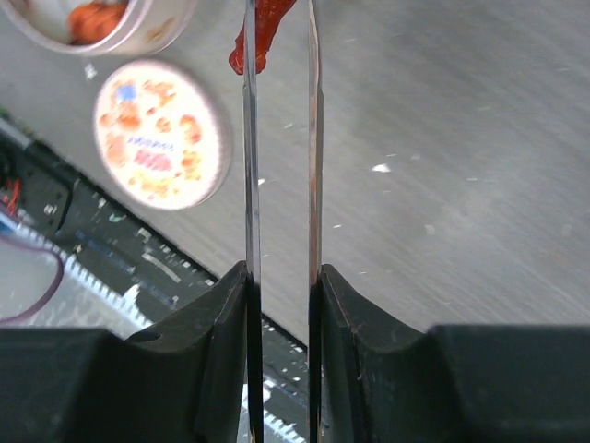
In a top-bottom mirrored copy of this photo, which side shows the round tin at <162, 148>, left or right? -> Left
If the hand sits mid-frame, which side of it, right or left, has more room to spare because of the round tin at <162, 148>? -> Right
